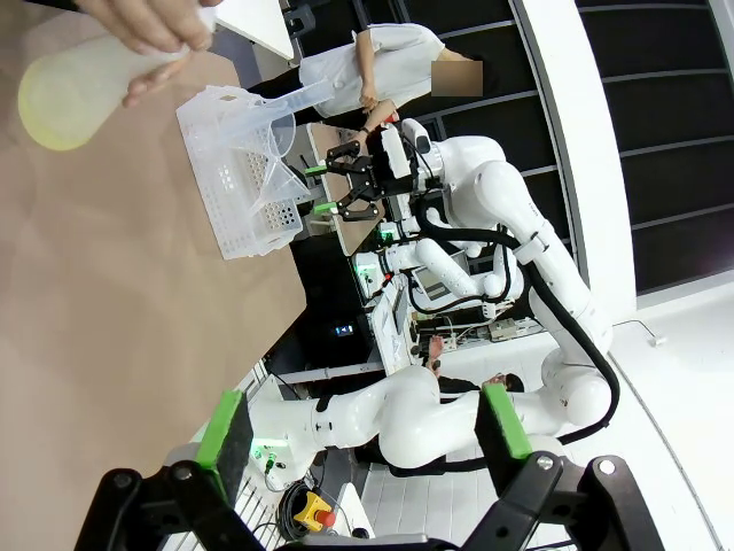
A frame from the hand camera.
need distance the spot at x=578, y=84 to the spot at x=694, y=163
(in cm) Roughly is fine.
approximately 177 cm

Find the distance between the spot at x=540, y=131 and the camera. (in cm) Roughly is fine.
approximately 389 cm

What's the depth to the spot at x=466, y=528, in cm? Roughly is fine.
approximately 256 cm

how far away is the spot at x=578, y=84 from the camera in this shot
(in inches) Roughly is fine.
approximately 138 in

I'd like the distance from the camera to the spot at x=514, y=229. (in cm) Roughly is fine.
approximately 61 cm

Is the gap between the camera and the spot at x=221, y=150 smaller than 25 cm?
no

